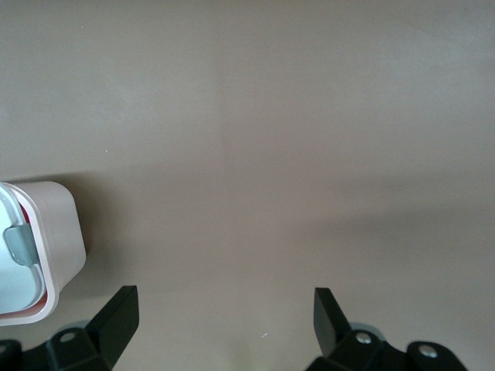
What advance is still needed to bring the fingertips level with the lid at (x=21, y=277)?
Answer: roughly 27.5 centimeters
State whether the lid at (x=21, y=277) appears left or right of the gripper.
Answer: left
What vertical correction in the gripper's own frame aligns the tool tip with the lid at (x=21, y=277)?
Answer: down 11.0 centimeters
